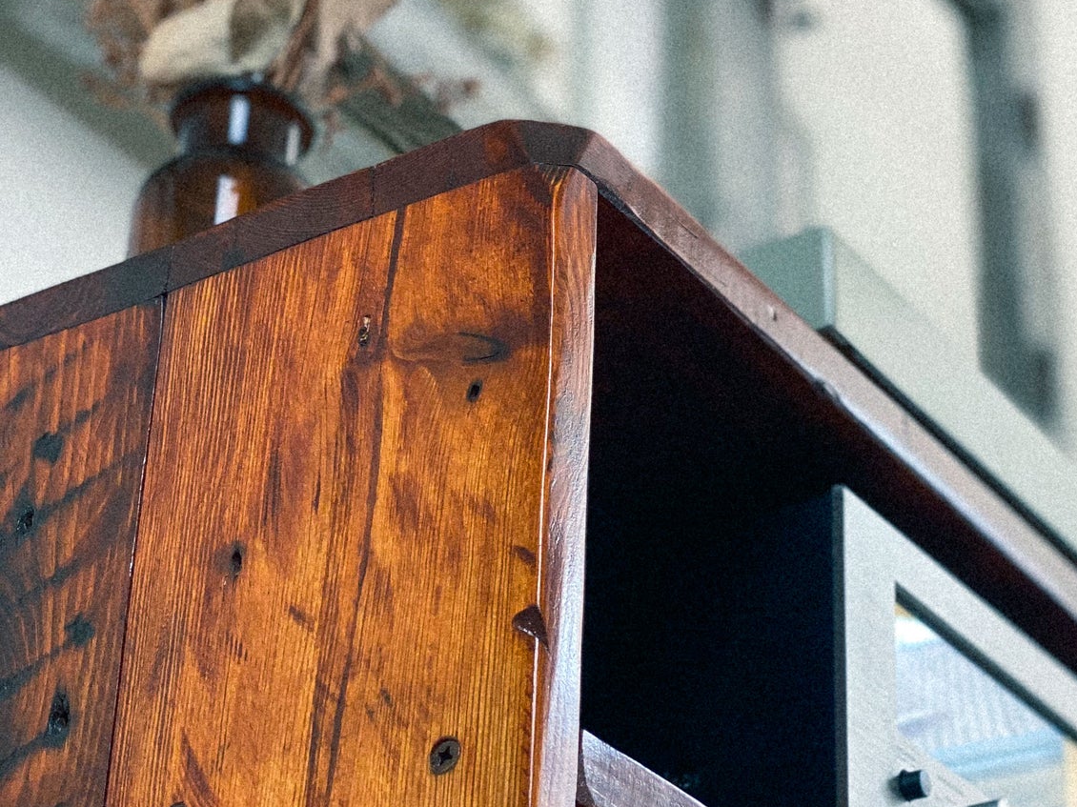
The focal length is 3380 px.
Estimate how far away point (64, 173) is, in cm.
190.6
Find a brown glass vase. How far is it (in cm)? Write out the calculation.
Position in the image: (221, 159)
Edges: (129, 246), (293, 99)
Size in pixels = sqrt((293 - 129)^2 + (246 - 99)^2) = 220 px
Real size ≈ 11.1 cm
Distance = focal length * real size / size in pixels = 3380 * 11.1 / 220 = 170.5 cm
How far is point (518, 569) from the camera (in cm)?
135.5
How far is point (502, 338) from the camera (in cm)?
140.3
